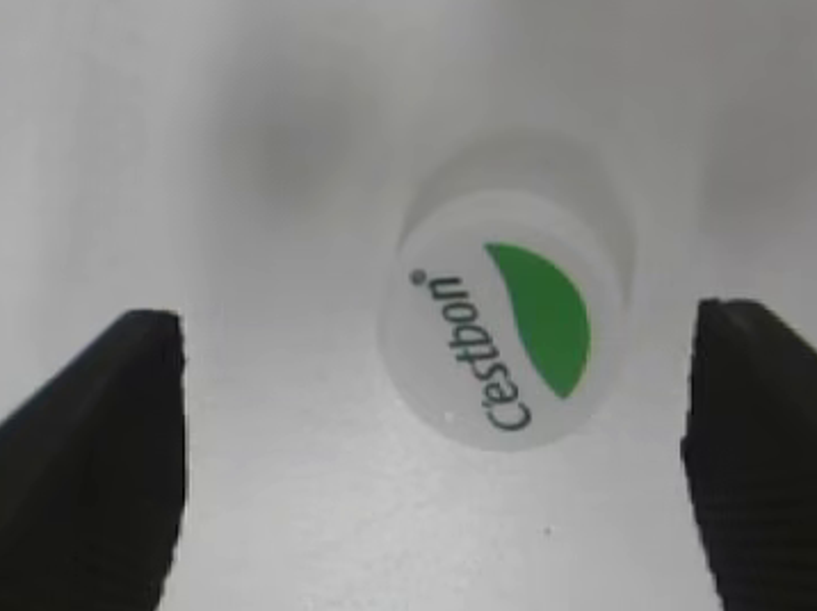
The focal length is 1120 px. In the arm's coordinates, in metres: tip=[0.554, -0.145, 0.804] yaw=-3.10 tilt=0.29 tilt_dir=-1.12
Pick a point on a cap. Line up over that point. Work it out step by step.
Cap: at (507, 311)
Going straight down, the gripper lands at: (459, 314)
Gap right in the image ≈ 0.006 m
Gap up in the image ≈ 0.001 m
Image right, in the arm's axes = (cos(yaw), sin(yaw)) = (cos(-3.10), sin(-3.10)) = (-0.999, -0.042)
Image up, in the arm's axes = (-sin(yaw), cos(yaw)) = (0.042, -0.999)
Move = gap right · image right + gap up · image up = 0.006 · (-0.999, -0.042) + 0.001 · (0.042, -0.999) = (-0.006, -0.001) m
New position = tip + move = (0.554, -0.145) + (-0.006, -0.001) = (0.548, -0.146) m
Length of the move = √((-0.006)² + (-0.001)²) = 0.006 m
Already lined up (within 0.02 m)? 0.006 < 0.02, so yes
